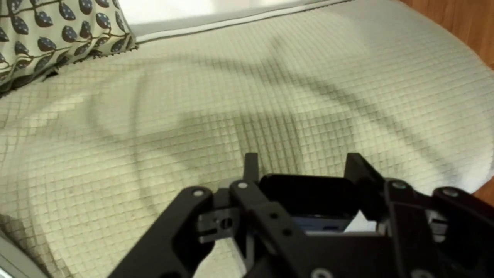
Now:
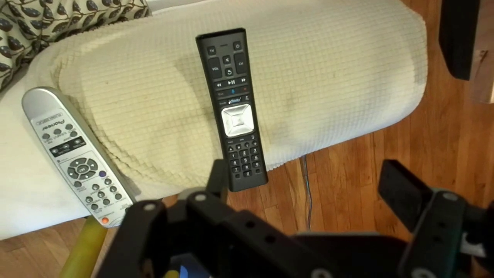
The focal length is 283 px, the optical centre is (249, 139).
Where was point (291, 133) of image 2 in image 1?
hidden
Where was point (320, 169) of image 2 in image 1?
hidden
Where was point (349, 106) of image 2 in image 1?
hidden
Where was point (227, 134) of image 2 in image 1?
hidden
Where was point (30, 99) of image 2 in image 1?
out of view
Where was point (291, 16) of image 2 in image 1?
[339, 77]
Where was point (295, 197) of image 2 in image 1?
hidden
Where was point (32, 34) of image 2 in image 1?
out of view
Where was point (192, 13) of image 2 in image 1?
[196, 57]
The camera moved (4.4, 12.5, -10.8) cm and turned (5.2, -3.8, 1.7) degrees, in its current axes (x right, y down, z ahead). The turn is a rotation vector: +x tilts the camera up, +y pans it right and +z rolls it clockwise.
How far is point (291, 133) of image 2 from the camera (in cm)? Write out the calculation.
Match in image 1: hidden, so can't triangulate
Depth ≈ 36.5 cm
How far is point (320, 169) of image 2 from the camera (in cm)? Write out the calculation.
Match in image 1: hidden, so can't triangulate
Depth ≈ 117.9 cm
